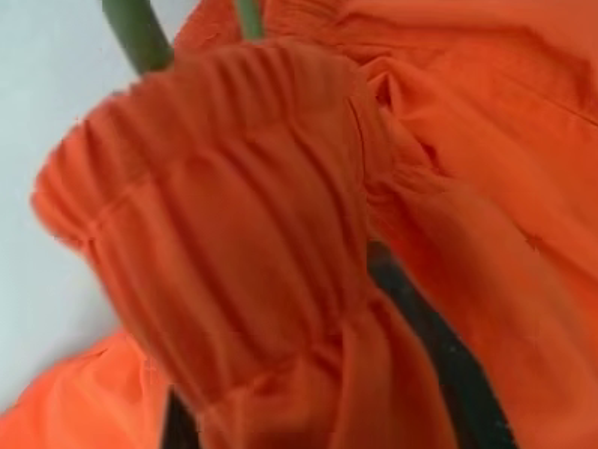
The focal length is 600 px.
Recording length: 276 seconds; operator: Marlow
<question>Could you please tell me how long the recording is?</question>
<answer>276 seconds</answer>
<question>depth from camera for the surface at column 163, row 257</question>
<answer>roughly 6.8 cm</answer>
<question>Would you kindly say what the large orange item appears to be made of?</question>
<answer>Thin woven fabric</answer>
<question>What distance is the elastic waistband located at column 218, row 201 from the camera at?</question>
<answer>roughly 6.8 cm</answer>
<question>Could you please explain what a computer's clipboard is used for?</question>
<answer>It temporarily holds copied or cut data so that it can be pasted elsewhere.</answer>
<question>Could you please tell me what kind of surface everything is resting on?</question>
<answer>A plain, pale surface</answer>
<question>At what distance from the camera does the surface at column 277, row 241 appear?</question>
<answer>roughly 6.9 cm</answer>
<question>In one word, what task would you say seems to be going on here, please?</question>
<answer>Folding</answer>
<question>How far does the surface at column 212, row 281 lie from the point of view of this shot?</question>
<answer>roughly 6.8 cm</answer>
